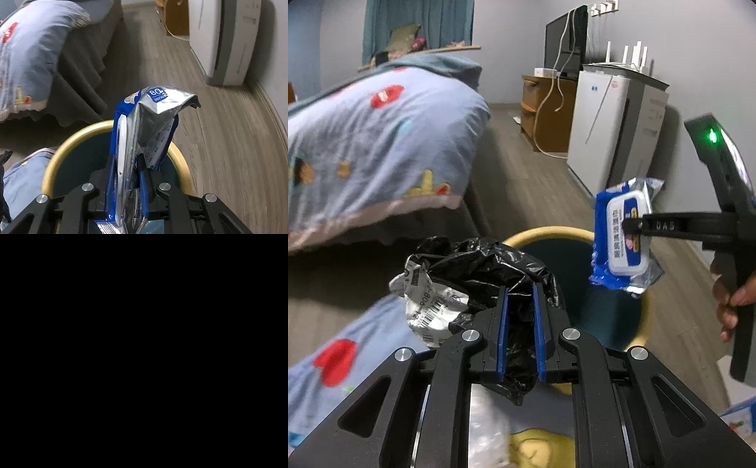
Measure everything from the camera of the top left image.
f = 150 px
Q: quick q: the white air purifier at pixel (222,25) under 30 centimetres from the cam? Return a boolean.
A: false
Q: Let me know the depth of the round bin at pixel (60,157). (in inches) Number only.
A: 9.8
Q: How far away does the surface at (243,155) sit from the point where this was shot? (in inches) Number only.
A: 18.4
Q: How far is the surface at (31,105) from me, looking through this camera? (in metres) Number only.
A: 0.240
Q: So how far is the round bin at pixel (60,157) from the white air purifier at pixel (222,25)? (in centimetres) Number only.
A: 68.7
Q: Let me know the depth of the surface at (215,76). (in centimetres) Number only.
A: 65.3
